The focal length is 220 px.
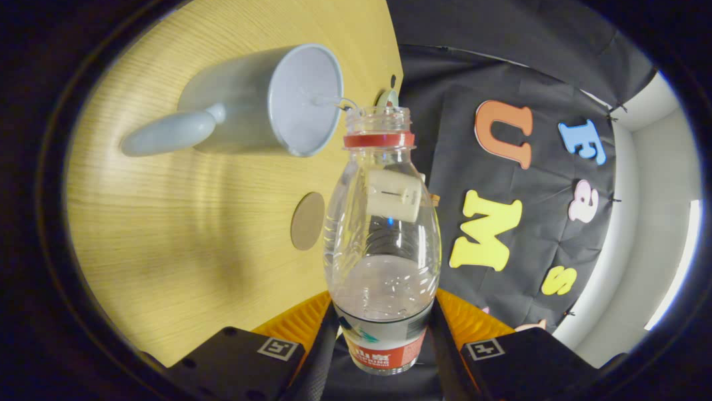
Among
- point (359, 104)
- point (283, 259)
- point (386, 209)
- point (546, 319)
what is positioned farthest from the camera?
point (546, 319)

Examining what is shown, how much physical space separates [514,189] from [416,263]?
0.908 m

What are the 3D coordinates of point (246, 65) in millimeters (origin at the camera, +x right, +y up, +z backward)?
(-60, 80, -81)

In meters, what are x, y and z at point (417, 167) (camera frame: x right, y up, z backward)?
(0.236, 0.147, -0.812)

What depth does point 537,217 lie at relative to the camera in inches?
28.14

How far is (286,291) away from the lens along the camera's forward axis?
317 mm

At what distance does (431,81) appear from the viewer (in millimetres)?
809

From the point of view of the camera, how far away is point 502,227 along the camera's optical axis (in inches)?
29.41

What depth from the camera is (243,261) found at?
219 millimetres

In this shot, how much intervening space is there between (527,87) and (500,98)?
23.9cm

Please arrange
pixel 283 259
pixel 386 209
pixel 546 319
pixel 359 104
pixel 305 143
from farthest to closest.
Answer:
1. pixel 546 319
2. pixel 359 104
3. pixel 283 259
4. pixel 305 143
5. pixel 386 209

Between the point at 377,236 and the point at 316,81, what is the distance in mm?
126

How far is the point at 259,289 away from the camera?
25.0cm

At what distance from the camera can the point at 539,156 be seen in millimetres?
715

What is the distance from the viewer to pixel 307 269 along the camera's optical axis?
380 mm

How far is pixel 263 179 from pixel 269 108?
0.155 meters

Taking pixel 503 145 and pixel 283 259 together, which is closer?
pixel 283 259

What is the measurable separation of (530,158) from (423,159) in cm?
51.2

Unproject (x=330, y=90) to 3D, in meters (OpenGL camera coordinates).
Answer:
(-0.022, 0.095, -0.146)

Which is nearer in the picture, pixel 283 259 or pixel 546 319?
pixel 283 259

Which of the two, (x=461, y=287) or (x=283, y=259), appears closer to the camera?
(x=283, y=259)

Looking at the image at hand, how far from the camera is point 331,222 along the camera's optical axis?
10.3 cm

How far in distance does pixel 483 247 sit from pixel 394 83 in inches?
31.57
